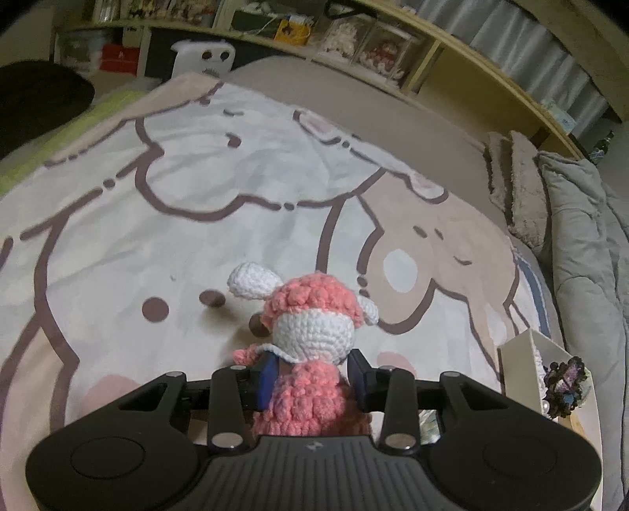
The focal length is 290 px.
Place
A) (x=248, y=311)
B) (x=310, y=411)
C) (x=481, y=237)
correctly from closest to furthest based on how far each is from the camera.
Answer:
1. (x=310, y=411)
2. (x=248, y=311)
3. (x=481, y=237)

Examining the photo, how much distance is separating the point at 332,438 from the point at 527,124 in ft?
4.699

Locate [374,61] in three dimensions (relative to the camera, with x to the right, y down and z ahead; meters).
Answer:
(0.207, -0.775, 0.766)

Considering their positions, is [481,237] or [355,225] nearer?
[355,225]

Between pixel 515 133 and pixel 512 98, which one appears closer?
pixel 515 133

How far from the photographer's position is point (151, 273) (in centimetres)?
19.7

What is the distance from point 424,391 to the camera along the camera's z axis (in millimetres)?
96

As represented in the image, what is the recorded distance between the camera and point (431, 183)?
0.466m

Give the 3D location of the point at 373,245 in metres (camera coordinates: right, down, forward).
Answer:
(0.066, -0.047, 0.318)

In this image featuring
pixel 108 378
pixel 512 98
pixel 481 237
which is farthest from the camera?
pixel 512 98

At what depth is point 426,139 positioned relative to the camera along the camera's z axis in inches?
25.74

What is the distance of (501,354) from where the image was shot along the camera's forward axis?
31.2 cm

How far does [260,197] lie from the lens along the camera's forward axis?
0.291 metres

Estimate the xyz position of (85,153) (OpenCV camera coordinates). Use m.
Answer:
(-0.247, -0.146, 0.220)

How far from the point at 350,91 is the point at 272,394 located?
78.0 centimetres

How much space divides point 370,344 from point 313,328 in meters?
0.123

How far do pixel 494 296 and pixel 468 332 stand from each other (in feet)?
0.367

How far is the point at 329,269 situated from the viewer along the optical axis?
0.274 m

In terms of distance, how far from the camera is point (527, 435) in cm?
5.2

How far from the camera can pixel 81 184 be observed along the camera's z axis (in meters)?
0.201

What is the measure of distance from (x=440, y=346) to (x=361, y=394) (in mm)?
206

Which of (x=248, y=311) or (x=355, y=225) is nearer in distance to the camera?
(x=248, y=311)

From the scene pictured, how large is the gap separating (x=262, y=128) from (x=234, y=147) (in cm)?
7.3
